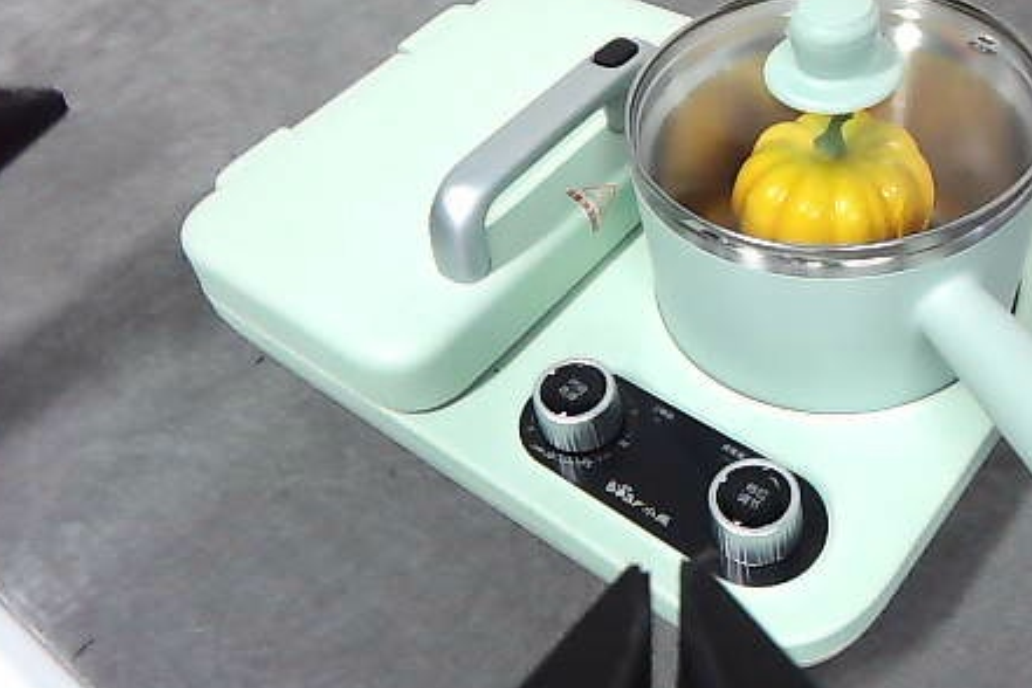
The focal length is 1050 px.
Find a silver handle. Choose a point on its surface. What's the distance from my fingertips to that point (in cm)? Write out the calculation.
Where the fingertips would meet: pixel (668, 601), depth: about 12.3 cm
Silver handle: pixel (506, 176), depth: about 42.4 cm
Ahead = object depth - fingertip depth = 42.4 - 12.3 = 30.1 cm
Right of the fingertips: about -6.3 cm
Down from the fingertips: about -9.9 cm
Distance = sqrt(ahead^2 + right^2 + down^2) = sqrt(30.1^2 + (-6.3)^2 + (-9.9)^2) = 32.3 cm
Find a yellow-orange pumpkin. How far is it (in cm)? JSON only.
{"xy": [834, 183], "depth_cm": 42.2}
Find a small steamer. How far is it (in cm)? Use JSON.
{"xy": [876, 317], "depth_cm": 36.8}
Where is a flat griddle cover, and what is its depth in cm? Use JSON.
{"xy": [396, 211], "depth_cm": 46.5}
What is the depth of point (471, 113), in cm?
50.4
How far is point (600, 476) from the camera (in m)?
0.402
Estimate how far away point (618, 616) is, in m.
0.106
